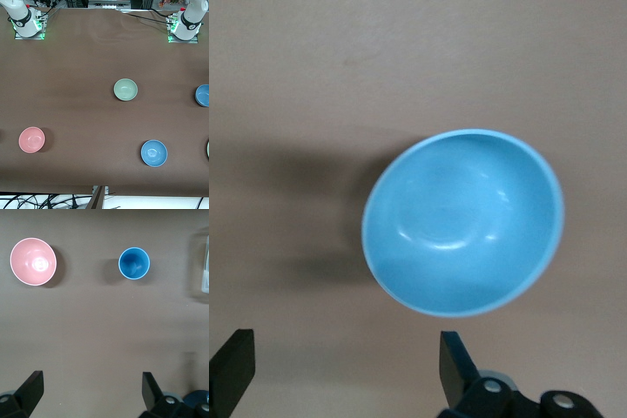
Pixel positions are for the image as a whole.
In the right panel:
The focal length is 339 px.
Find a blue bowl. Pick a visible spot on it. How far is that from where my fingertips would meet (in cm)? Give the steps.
Where the fingertips would meet: pixel (348, 340), depth ~ 16.4 cm
Blue bowl: pixel (464, 221), depth ~ 26.6 cm
Ahead = object depth - fingertip depth = 26.6 - 16.4 = 10.2 cm
Right of the fingertips ~ 8.5 cm
Down from the fingertips ~ -5.5 cm
Total distance = sqrt(ahead**2 + right**2 + down**2) = sqrt(10.2**2 + 8.5**2 + (-5.5)**2) = 14.4 cm
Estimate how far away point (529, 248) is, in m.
0.251
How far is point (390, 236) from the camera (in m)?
0.252
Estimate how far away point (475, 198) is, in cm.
25.8
